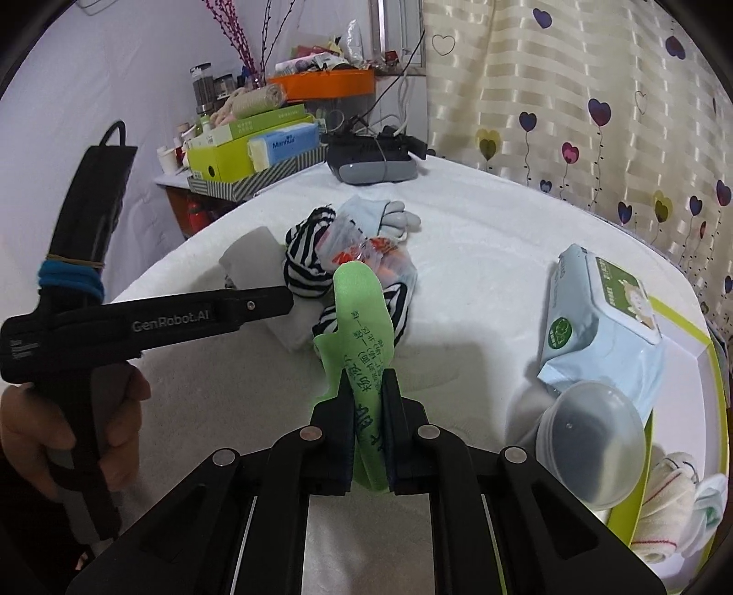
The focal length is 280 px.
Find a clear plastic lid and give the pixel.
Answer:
(591, 440)

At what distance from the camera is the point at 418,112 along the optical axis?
24.59 inches

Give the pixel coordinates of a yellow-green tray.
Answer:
(715, 394)

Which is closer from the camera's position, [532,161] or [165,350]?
[165,350]

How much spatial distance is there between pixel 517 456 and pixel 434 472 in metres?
0.024

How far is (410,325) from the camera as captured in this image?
0.217 meters

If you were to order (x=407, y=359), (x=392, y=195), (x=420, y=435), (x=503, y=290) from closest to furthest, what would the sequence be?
1. (x=420, y=435)
2. (x=407, y=359)
3. (x=503, y=290)
4. (x=392, y=195)

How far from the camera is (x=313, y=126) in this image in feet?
1.603

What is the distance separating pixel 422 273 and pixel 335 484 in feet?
0.719

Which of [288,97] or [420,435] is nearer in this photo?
[420,435]

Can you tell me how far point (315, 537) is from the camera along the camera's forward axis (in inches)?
4.50

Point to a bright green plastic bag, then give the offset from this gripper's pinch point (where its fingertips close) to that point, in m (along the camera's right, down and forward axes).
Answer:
(362, 311), offset (-0.002, -0.034, -0.014)

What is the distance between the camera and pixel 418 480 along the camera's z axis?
6.2cm

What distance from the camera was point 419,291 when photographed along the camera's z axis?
0.242 m

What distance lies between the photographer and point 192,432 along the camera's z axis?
15.6cm

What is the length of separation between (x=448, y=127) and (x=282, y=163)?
13.79 inches

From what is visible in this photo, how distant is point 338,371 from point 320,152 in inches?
21.87

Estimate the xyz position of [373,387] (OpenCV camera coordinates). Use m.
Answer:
(0.003, 0.030, 0.101)

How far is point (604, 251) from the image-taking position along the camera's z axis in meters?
0.282

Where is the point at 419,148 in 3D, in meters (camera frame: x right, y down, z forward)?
(0.087, -0.248, 0.386)
